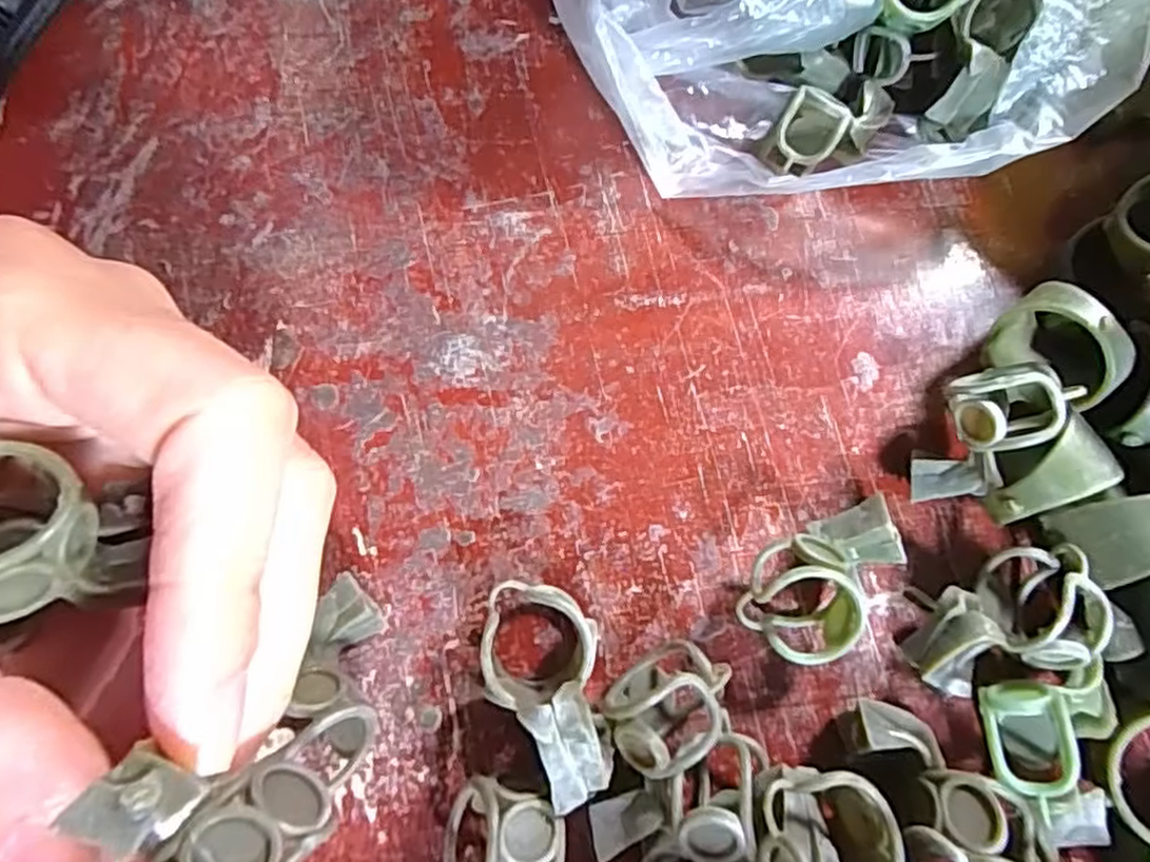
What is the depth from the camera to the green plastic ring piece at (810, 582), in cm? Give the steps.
Opposite edges: (742, 625), (900, 534)
Real span parallel to the image plane: about 3.4 cm
Span in pixels = sqrt((900 - 742)^2 + (625 - 534)^2) = 182 px
Focal length: about 730 px
Distance = focal length * real span / span in pixels = 730 * 3.4 / 182 = 13.6 cm
